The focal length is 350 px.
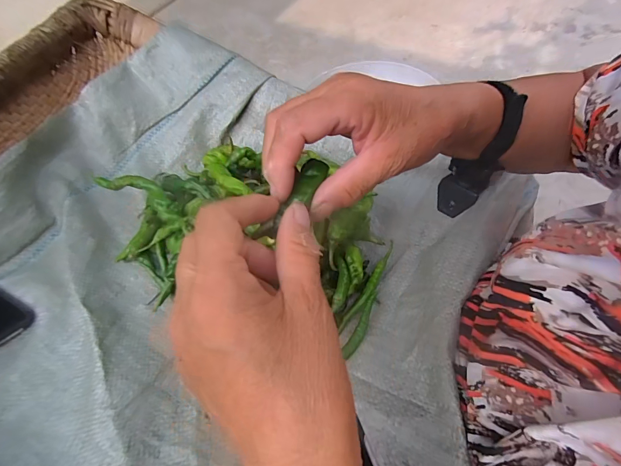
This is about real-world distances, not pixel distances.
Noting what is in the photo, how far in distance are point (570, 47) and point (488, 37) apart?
0.349 metres

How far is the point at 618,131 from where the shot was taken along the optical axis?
10.18 inches

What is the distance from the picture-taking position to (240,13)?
1.597 metres

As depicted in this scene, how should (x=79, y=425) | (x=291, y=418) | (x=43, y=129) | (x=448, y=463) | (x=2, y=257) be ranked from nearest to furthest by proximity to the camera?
(x=291, y=418) → (x=448, y=463) → (x=79, y=425) → (x=2, y=257) → (x=43, y=129)

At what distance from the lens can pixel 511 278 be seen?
26.2 centimetres

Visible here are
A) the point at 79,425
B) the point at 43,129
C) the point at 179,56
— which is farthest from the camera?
the point at 179,56

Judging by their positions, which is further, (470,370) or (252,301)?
(470,370)

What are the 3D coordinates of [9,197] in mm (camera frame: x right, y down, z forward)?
(-318, -38, 366)

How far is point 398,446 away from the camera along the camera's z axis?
0.289m

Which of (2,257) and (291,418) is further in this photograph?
(2,257)

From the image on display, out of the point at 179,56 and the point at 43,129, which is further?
the point at 179,56

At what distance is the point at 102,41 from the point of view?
0.481 metres

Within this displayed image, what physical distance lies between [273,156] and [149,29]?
0.409 metres

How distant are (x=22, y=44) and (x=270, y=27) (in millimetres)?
1470

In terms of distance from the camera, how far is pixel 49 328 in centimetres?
35.1

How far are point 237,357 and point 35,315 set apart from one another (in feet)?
1.125

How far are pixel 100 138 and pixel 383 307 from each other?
0.406 m

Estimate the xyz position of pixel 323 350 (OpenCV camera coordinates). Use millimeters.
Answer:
(5, 47, 139)

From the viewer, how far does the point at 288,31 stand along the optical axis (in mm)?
1676

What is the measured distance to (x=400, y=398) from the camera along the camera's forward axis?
1.025ft

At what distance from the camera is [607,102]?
26.6cm

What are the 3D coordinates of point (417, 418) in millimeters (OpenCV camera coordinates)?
(92, 159, 297)

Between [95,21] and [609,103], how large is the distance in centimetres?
57.6
